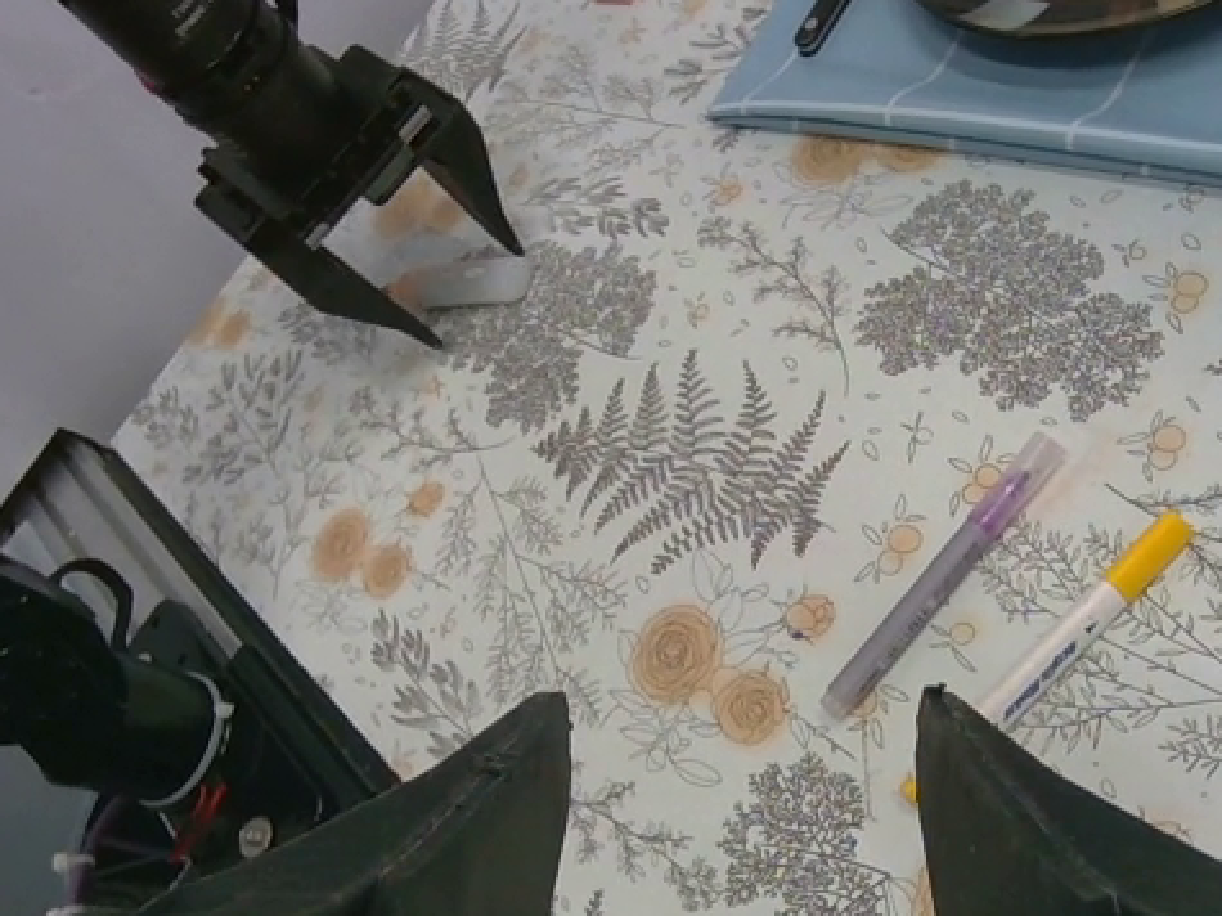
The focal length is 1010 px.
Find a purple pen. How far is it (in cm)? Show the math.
Pixel: (1040, 459)
Edge pixels: (828, 713), (1054, 442)
Size in the image = sqrt((1054 - 828)^2 + (713 - 442)^2) = 353 px
Real size: about 11.9 cm
Distance = focal length * real size / size in the image = 1010 * 11.9 / 353 = 34.0 cm
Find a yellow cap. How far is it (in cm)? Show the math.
Pixel: (1166, 539)
Edge pixels: (1117, 590), (1183, 520)
Size in the image = sqrt((1183 - 1117)^2 + (590 - 520)^2) = 96 px
Real size: about 3.0 cm
Distance = focal length * real size / size in the image = 1010 * 3.0 / 96 = 31.6 cm
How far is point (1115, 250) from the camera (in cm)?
36.7
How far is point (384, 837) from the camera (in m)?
0.090
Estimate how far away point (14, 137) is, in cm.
57.7
